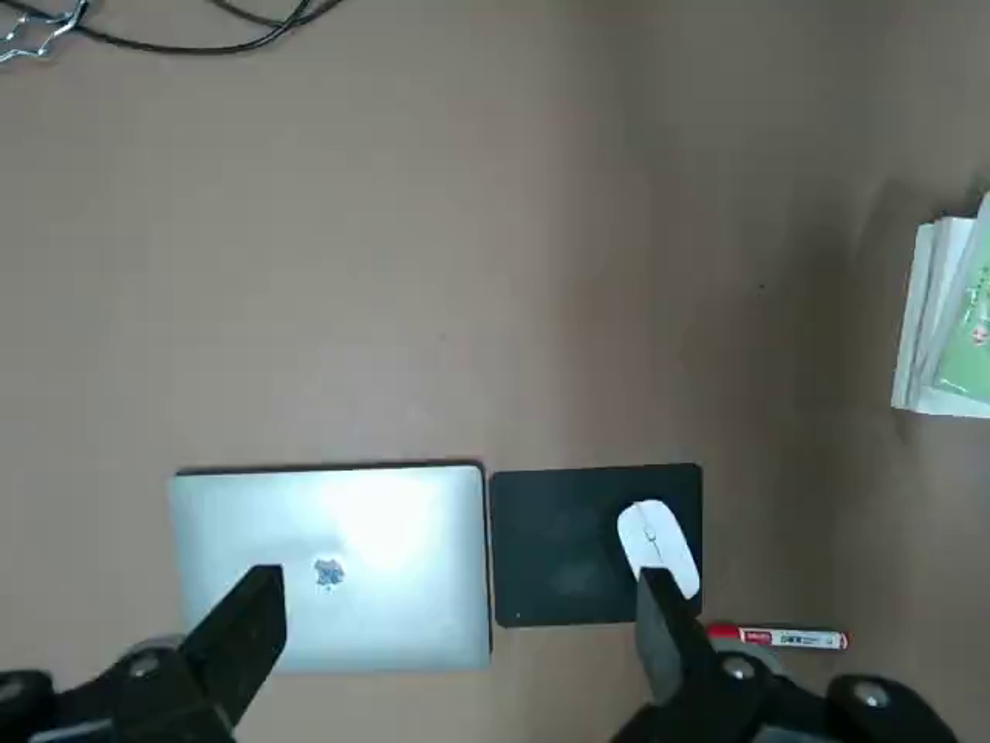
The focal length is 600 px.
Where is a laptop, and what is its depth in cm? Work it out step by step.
Position in the image: (379, 550)
Opposite edges: (180, 575), (486, 565)
Size in pixels = √((486 - 180)² + (575 - 565)²) = 306 px
True size ≈ 30.5 cm
Depth = focal length · true size / size in pixels = 600 · 30.5 / 306 = 59.8 cm
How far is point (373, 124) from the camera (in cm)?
54.1
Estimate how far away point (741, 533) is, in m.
0.594
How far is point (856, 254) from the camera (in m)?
0.556
